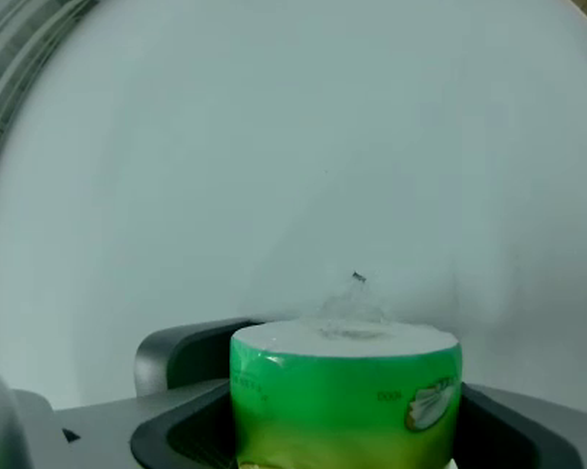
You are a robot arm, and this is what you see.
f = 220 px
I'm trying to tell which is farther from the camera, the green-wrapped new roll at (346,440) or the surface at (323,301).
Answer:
the surface at (323,301)
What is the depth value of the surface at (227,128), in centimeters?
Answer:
21.2 cm
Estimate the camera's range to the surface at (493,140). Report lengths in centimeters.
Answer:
15.0 cm
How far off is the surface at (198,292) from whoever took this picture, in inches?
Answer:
7.2 in
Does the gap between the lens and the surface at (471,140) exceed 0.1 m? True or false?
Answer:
true
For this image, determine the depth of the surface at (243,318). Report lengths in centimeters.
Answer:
16.7 cm
